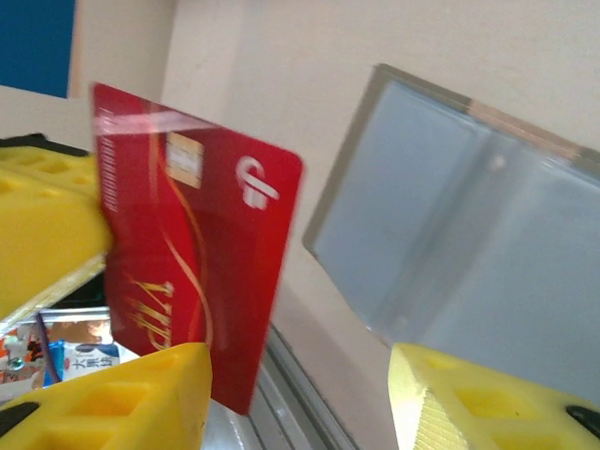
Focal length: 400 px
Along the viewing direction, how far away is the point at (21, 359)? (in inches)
43.4
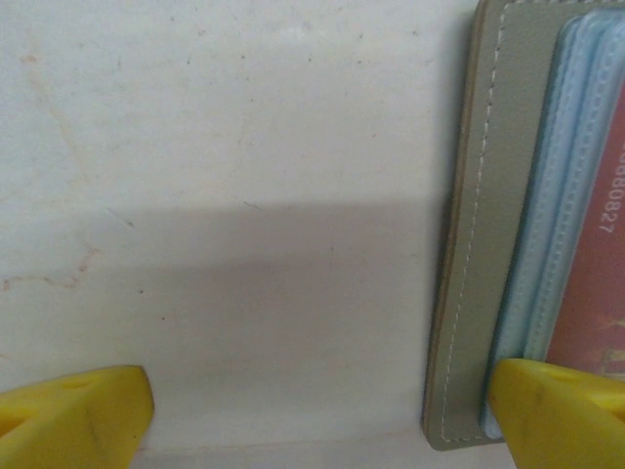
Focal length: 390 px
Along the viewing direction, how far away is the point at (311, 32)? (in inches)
2.4
